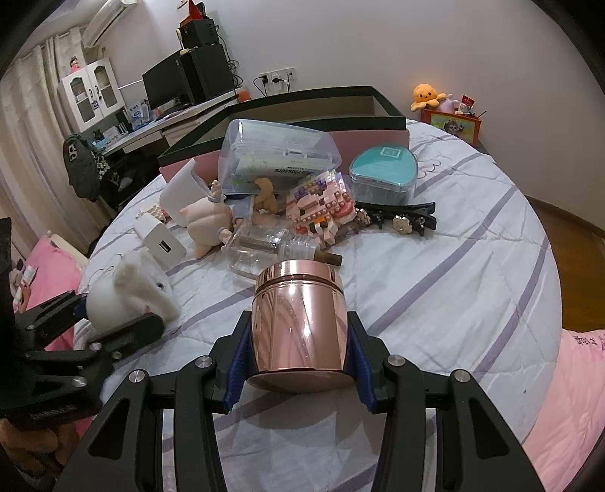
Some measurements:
**Question:** In this image, is the pink brick model narrower than 0.69 inches?
**Answer:** No

**Question:** What's the z-distance of the pink brick model from the camera? Use inches.
**Answer:** 6.2 inches

**Question:** Depth to the rose-gold canister, please. Use inches.
**Answer:** 3.5 inches

